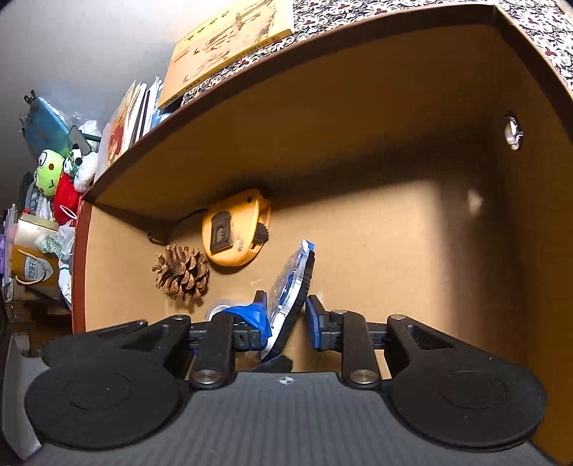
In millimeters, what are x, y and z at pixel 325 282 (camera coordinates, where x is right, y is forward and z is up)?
(27, 176, -33)

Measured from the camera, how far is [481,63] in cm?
7.6

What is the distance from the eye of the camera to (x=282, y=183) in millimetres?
202

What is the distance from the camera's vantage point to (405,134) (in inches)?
5.67

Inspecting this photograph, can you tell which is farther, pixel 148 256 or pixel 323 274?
pixel 148 256

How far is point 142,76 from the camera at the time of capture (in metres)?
0.452

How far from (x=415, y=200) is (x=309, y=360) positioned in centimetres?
12.7

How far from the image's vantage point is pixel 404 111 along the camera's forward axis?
123mm

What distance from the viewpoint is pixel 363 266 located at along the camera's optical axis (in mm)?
165

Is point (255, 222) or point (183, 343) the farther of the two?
point (255, 222)

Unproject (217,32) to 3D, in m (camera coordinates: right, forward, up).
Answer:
(-0.107, 0.319, 0.312)

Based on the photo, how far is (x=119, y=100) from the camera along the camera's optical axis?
499 millimetres

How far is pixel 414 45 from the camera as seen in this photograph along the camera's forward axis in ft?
0.265

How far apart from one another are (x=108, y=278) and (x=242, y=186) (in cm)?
15.1

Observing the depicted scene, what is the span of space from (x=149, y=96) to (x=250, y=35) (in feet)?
0.897

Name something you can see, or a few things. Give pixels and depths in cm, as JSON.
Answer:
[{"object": "correction tape dispenser", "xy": [291, 283], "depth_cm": 13.5}]

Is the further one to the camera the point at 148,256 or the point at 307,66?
the point at 148,256

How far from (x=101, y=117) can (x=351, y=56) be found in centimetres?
71.7
